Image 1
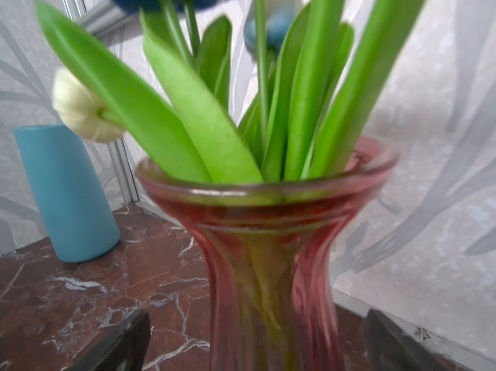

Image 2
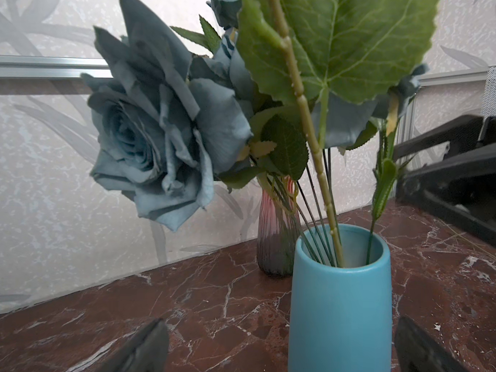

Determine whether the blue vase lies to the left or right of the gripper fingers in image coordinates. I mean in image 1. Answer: left
